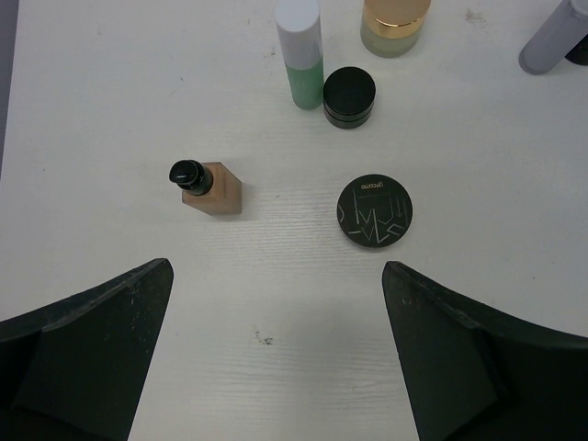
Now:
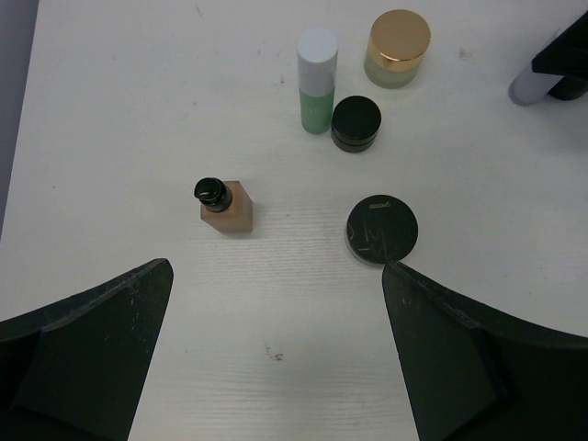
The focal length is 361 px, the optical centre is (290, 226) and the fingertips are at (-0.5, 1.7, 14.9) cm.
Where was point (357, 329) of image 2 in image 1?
[349, 314]
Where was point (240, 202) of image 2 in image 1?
[223, 184]
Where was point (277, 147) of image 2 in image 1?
[267, 124]
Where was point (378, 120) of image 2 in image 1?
[371, 93]
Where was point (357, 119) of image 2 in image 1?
[349, 93]
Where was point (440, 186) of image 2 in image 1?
[439, 163]
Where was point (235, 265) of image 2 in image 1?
[224, 247]
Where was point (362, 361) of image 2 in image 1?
[354, 346]
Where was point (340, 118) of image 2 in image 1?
[331, 92]
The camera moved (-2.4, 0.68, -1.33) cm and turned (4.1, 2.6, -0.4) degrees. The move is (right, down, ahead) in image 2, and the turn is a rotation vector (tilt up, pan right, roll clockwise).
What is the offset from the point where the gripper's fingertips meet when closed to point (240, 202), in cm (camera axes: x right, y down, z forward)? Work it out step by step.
In image 1: (223, 184)
Lens distortion: small
With the camera's turn undone = (223, 184) rotated by (-4.1, -2.6, 0.4) degrees = (207, 209)
Shift in x = 207 - 240 = -33 px
Pixels from centre = 207 - 290 = -83 px
Depth = (focal length * move right - pixels from centre * move ahead) / shift = (361 * (-2.4) - (-83) * (-1.33)) / (-33) = (-866.4 - 110.39) / (-33) = -976.79 / (-33) = 29.6 cm
Right of the camera = (x - centre x) * depth / focal length = (240 - 290) * 29.6 / 361 = -4.1 cm
Down from the camera = (y - centre y) * depth / focal length = (202 - 226) * 29.6 / 361 = -2.0 cm
Offset = (right, down, depth) - fingertips = (-4.1, -2.0, 29.6) - (-0.5, 1.7, 14.9) = (-3.6, -3.7, 14.7) cm
Would the fingertips close on that exact spot? no
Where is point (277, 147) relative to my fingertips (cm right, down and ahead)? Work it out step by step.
In image 1: (267, 124)
Lens distortion: small
With the camera's turn undone = (267, 124) rotated by (-4.1, -2.6, 0.4) degrees = (252, 151)
Shift in x = 252 - 277 = -25 px
Pixels from centre = 252 - 290 = -38 px
Depth = (focal length * move right - pixels from centre * move ahead) / shift = (361 * (-2.4) - (-38) * (-1.33)) / (-25) = (-866.4 - 50.54) / (-25) = -916.94 / (-25) = 36.7 cm
Right of the camera = (x - centre x) * depth / focal length = (277 - 290) * 36.7 / 361 = -1.3 cm
Down from the camera = (y - centre y) * depth / focal length = (147 - 226) * 36.7 / 361 = -8.0 cm
Offset = (right, down, depth) - fingertips = (-1.3, -8.0, 36.7) - (-0.5, 1.7, 14.9) = (-0.8, -9.7, 21.8) cm
Would the fingertips close on that exact spot? no
